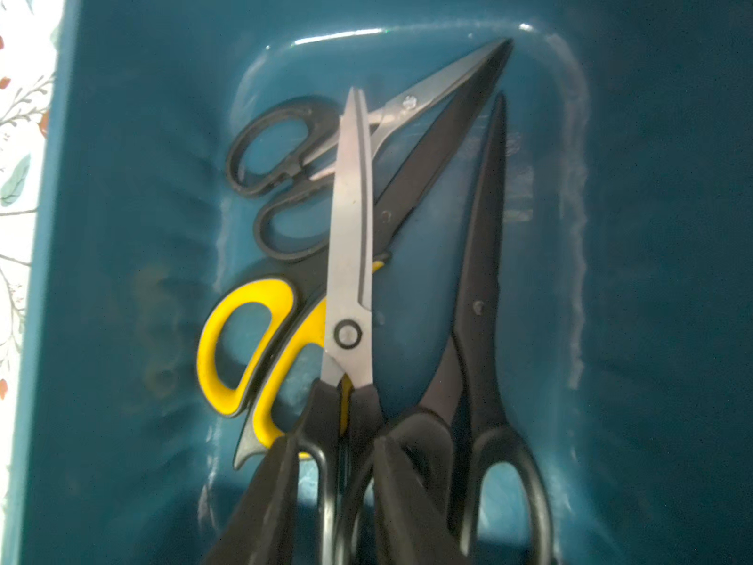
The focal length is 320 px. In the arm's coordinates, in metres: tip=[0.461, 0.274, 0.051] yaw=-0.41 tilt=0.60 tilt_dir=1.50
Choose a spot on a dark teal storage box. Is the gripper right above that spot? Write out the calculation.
Dark teal storage box: pixel (105, 293)
Spot straight below the gripper: (334, 459)
Gap right in the picture ≈ -0.070 m
Gap up in the picture ≈ 0.046 m
Picture right, in the arm's axes = (cos(yaw), sin(yaw)) = (cos(-0.41), sin(-0.41)) = (0.917, -0.399)
Picture up, in the arm's axes = (-sin(yaw), cos(yaw)) = (0.399, 0.917)
Move = gap right × picture right + gap up × picture up = -0.070 × (0.917, -0.399) + 0.046 × (0.399, 0.917) = (-0.046, 0.070) m
Target = tip + move = (0.461, 0.274) + (-0.046, 0.070) = (0.415, 0.344) m
Distance to move = √((-0.046)² + 0.070²) = 0.084 m
Lined up (within 0.02 m)? 0.084 ≥ 0.02, so no
